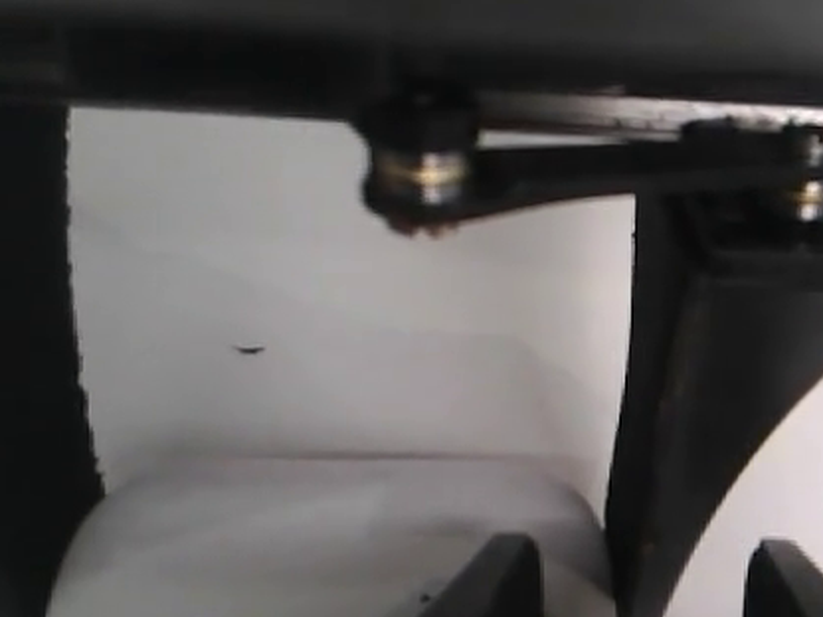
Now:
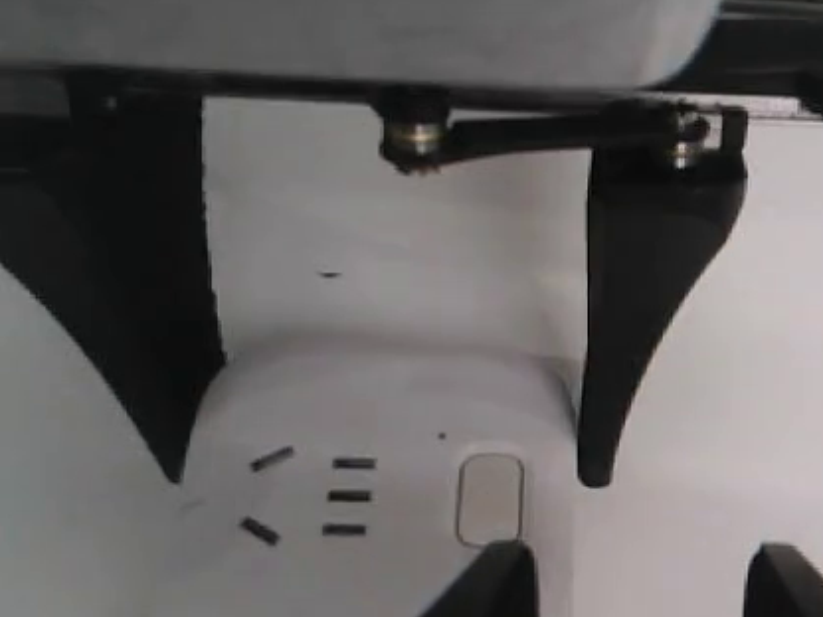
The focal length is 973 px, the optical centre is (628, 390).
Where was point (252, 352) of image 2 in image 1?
[143, 481]
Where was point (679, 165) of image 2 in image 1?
[806, 215]
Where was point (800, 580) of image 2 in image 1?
on the gripper
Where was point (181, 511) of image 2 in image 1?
out of view
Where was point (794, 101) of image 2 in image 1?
out of view
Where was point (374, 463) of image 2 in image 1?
out of view
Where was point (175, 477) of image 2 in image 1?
out of view
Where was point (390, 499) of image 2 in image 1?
out of view
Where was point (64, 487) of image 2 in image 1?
out of view
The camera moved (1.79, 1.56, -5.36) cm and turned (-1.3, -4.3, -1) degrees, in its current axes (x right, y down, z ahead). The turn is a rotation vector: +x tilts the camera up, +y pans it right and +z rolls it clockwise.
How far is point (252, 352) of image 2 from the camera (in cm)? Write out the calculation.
Match in image 1: (143, 481)
Lens distortion: small
With the camera's turn undone = (143, 481) rotated by (1.3, 4.3, 1) degrees = (231, 449)
Parallax in y = 449 - 352 = 97 px
Pixels from centre = 449 - 390 = 59 px
Depth = (focal length × move down - pixels from centre × move ahead) / parallax = (973 × 1.56 - 59 × (-5.36)) / 97 = (1517.88 - (-316.24)) / 97 = 1834.12 / 97 = 18.9 cm
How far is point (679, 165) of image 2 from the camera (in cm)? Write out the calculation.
Match in image 1: (806, 215)
Lens distortion: small
With the camera's turn undone = (806, 215) rotated by (1.3, 4.3, 1) degrees = (887, 193)
Parallax in x = 887 - 679 = 208 px
Pixels from centre = 887 - 628 = 259 px
Depth = (focal length × move right - pixels from centre × move ahead) / parallax = (973 × 1.79 - 259 × (-5.36)) / 208 = (1741.67 - (-1388.24)) / 208 = 3129.91 / 208 = 15.0 cm
